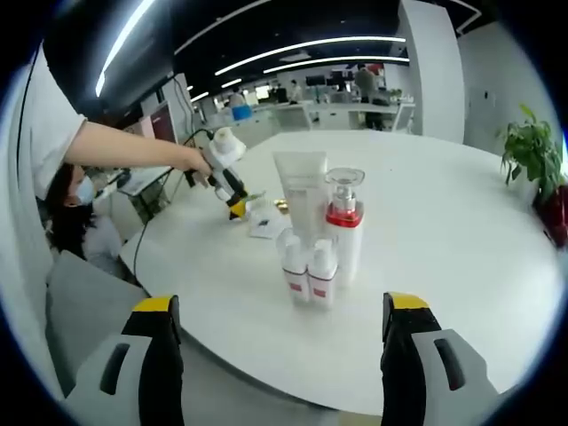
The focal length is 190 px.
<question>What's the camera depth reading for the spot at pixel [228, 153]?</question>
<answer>about 13.9 inches</answer>
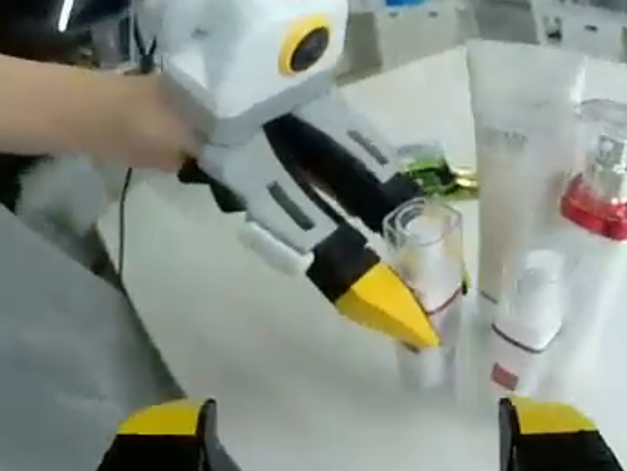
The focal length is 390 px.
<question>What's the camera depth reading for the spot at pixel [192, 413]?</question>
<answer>about 4.1 inches</answer>
